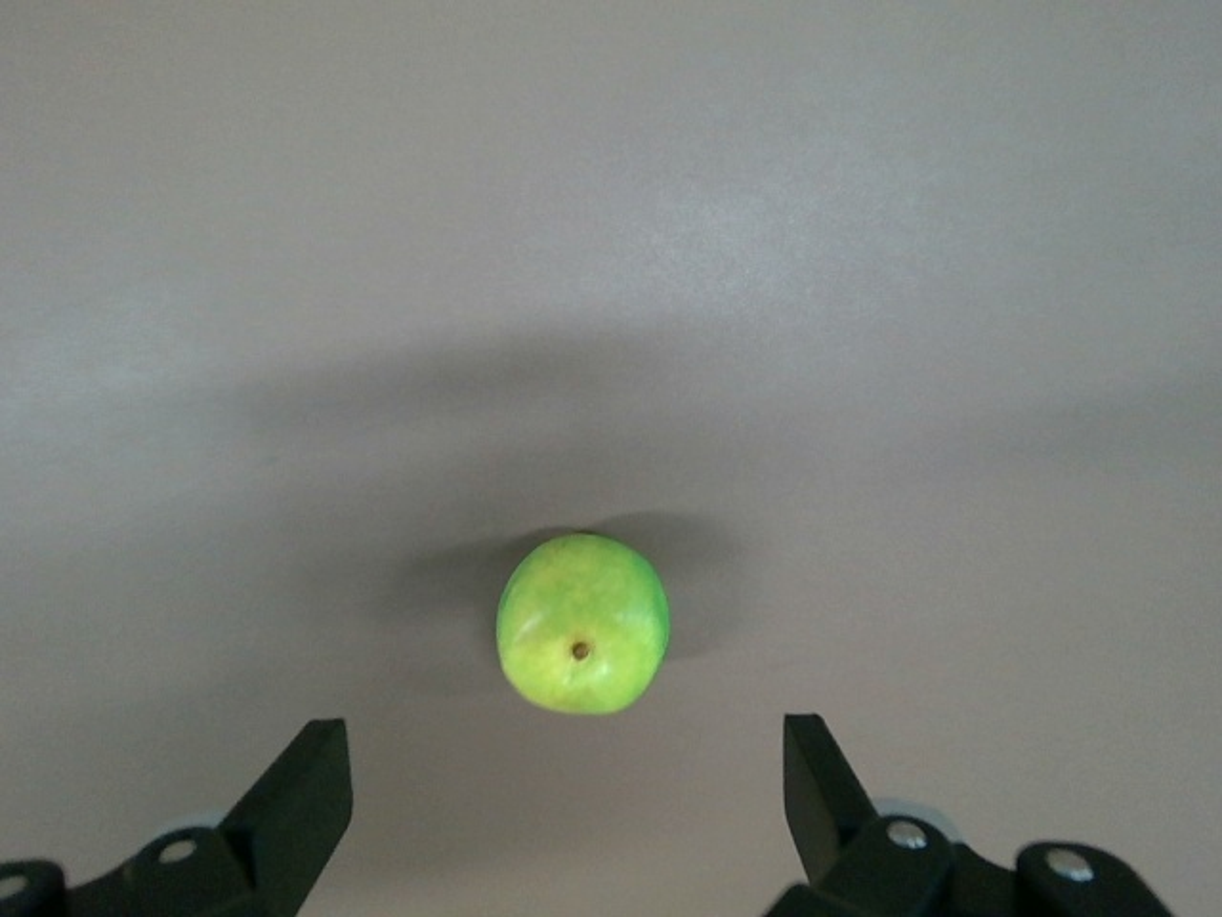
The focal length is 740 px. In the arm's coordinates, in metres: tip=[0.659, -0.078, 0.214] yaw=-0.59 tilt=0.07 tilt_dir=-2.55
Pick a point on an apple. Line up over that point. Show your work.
Apple: pixel (583, 616)
Going straight down, the gripper lands at: (600, 506)
Gap right in the picture ≈ -0.007 m
Gap up in the picture ≈ -0.037 m
Picture right, in the arm's axes = (cos(yaw), sin(yaw)) = (cos(-0.59), sin(-0.59)) = (0.831, -0.556)
Picture up, in the arm's axes = (-sin(yaw), cos(yaw)) = (0.556, 0.831)
Move = gap right · picture right + gap up · picture up = -0.007 · (0.831, -0.556) + (-0.037) · (0.556, 0.831) = (-0.026, -0.027) m
New position = tip + move = (0.659, -0.078) + (-0.026, -0.027) = (0.633, -0.105) m
Length of the move = √((-0.026)² + (-0.027)²) = 0.037 m
Lined up already (within 0.02 m)? 0.037 ≥ 0.02, so no
